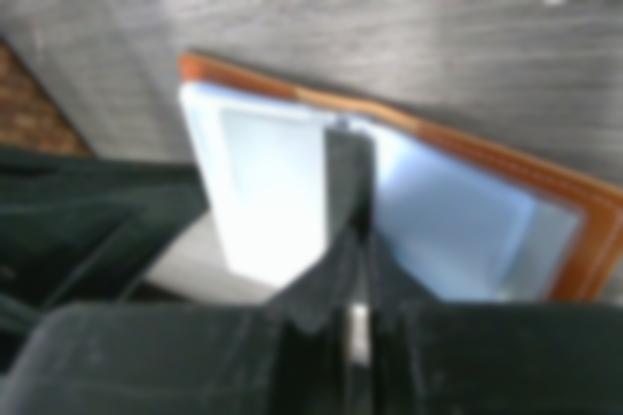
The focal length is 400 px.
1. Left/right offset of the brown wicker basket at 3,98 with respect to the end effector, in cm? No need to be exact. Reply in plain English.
Roughly 20 cm left.
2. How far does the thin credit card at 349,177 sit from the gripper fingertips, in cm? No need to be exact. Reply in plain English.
Estimated at 3 cm.
